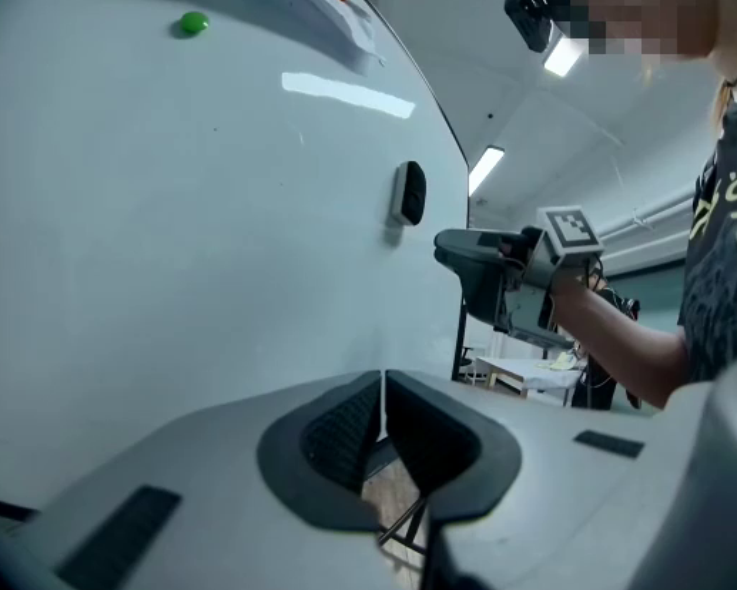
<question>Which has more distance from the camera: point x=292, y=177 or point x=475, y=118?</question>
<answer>Point x=475, y=118, it's more distant.</answer>
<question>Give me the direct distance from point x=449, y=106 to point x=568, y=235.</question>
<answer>~2812 millimeters</answer>
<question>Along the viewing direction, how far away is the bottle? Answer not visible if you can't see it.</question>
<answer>not visible</answer>
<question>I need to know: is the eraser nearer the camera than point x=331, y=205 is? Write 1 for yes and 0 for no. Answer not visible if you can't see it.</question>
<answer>0</answer>
